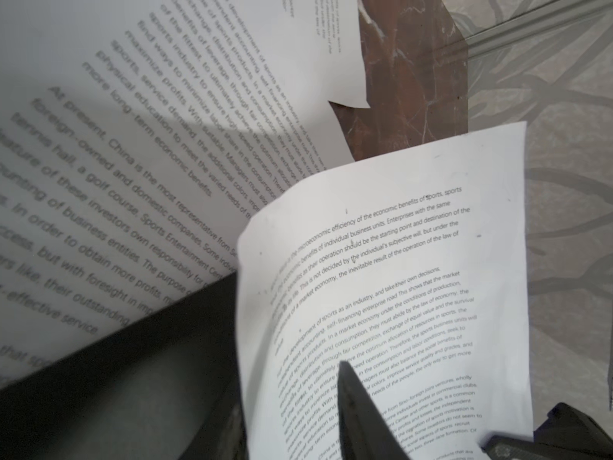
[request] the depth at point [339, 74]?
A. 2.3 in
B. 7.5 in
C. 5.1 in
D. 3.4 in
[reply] B.
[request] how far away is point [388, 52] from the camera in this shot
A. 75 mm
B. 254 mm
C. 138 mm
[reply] B.
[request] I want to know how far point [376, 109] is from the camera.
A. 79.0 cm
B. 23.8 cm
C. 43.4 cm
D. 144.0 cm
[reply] B.
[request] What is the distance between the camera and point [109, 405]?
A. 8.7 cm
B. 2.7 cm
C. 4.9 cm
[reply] A.
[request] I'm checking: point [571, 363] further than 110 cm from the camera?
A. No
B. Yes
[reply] A.
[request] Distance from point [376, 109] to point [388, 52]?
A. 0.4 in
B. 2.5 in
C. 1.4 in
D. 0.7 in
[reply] B.
